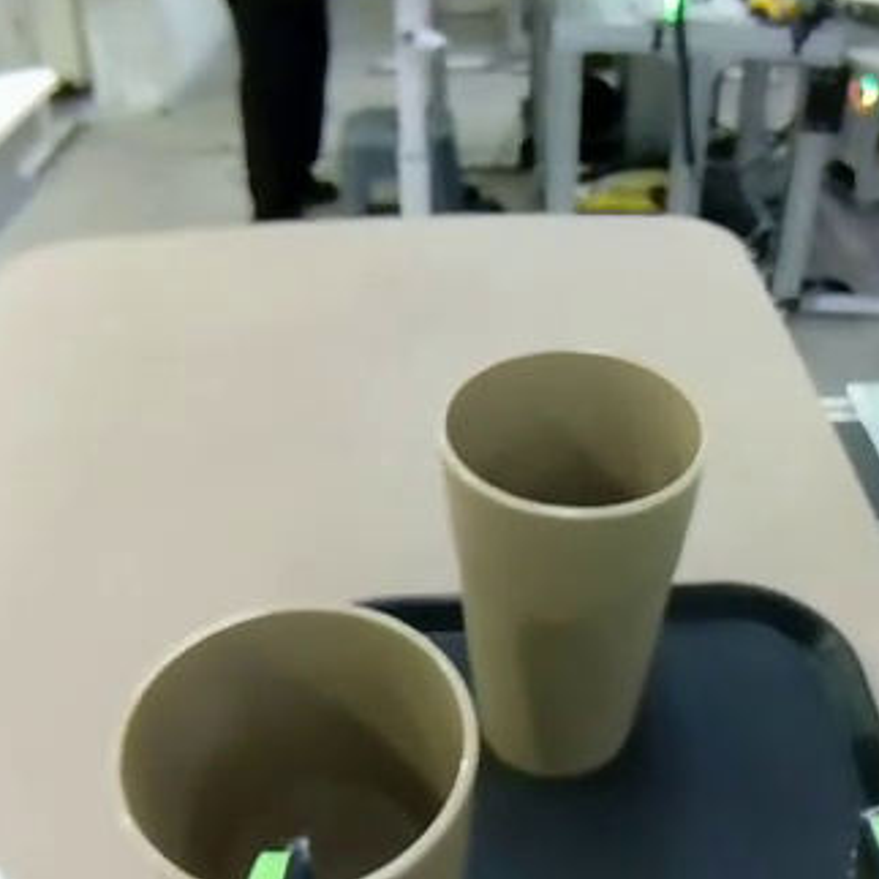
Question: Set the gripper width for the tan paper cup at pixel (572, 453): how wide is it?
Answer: Side to side, the width of the tan paper cup at pixel (572, 453) is about 6.8 centimeters.

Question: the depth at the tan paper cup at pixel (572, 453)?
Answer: From the lens, the tan paper cup at pixel (572, 453) is about 35.9 centimeters away.

